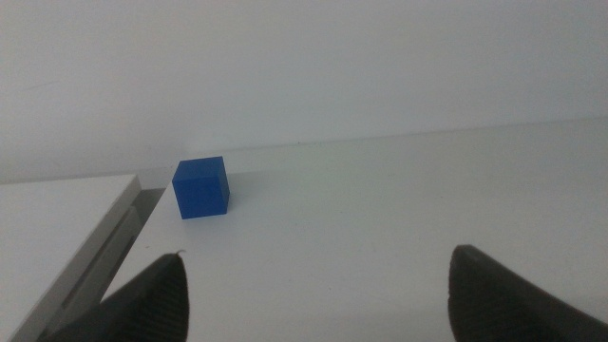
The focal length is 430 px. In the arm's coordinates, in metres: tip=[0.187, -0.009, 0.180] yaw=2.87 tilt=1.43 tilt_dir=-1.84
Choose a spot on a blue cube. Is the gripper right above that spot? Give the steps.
Blue cube: pixel (201, 186)
Where the gripper would land: below the image
Gap right in the image ≈ -0.122 m
Gap up in the image ≈ 0.312 m
Image right, in the arm's axes = (cos(yaw), sin(yaw)) = (cos(2.87), sin(2.87)) = (-0.963, 0.268)
Image up, in the arm's axes = (-sin(yaw), cos(yaw)) = (-0.268, -0.963)
Move = gap right × image right + gap up × image up = -0.122 × (-0.963, 0.268) + 0.312 × (-0.268, -0.963) = (0.034, -0.333) m
Goal = tip + move = (0.187, -0.009) + (0.034, -0.333) = (0.221, -0.342) m
Length of the move = √(0.034² + (-0.333)²) = 0.335 m
Lined up (within 0.02 m)? 0.335 ≥ 0.02, so no
